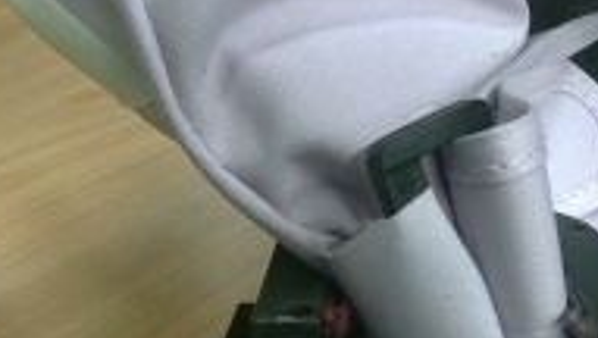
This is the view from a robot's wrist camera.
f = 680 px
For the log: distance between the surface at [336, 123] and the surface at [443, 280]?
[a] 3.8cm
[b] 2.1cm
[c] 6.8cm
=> b
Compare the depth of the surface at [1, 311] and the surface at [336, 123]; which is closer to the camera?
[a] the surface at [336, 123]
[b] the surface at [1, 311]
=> a
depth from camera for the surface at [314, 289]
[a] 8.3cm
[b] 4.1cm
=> a
